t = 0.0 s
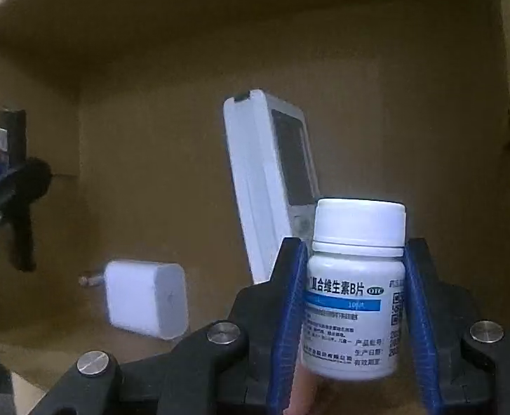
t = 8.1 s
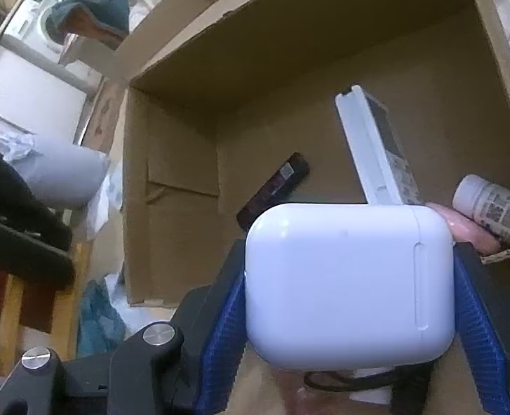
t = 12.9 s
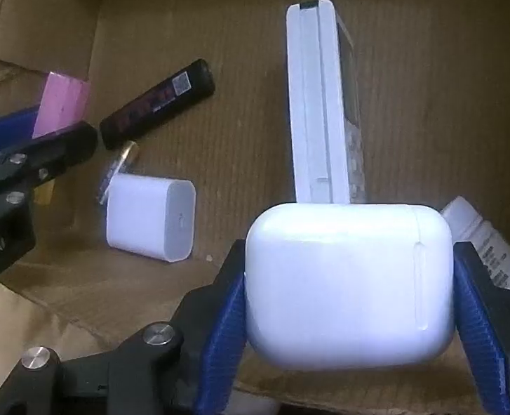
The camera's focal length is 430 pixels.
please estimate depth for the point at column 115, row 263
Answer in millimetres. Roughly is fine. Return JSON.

{"answer_mm": 207}

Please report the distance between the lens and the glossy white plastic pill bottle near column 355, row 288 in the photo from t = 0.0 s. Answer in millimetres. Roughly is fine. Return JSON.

{"answer_mm": 104}

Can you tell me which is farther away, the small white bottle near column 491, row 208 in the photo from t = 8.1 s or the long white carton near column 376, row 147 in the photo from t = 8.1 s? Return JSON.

{"answer": "long white carton"}

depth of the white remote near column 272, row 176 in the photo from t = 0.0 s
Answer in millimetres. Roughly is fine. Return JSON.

{"answer_mm": 167}

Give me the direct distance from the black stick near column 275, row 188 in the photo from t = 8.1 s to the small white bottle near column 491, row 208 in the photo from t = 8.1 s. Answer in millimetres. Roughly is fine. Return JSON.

{"answer_mm": 176}

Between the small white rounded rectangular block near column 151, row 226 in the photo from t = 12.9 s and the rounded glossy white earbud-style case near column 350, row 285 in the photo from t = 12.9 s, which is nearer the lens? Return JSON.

{"answer": "rounded glossy white earbud-style case"}

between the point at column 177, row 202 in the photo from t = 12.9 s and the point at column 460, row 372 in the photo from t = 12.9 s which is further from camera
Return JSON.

{"answer": "point at column 177, row 202 in the photo from t = 12.9 s"}

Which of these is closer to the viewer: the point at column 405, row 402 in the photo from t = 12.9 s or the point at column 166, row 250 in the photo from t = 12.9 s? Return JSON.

{"answer": "point at column 405, row 402 in the photo from t = 12.9 s"}

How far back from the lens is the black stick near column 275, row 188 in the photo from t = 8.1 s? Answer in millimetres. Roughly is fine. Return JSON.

{"answer_mm": 345}

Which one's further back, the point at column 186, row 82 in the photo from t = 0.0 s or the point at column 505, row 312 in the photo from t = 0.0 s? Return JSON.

{"answer": "point at column 186, row 82 in the photo from t = 0.0 s"}

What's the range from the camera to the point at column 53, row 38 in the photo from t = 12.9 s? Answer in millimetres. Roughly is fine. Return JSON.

{"answer_mm": 236}

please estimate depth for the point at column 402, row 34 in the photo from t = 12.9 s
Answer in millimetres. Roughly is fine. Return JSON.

{"answer_mm": 184}

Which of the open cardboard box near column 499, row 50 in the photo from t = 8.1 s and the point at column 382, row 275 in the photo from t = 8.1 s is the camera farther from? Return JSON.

{"answer": "open cardboard box near column 499, row 50 in the photo from t = 8.1 s"}

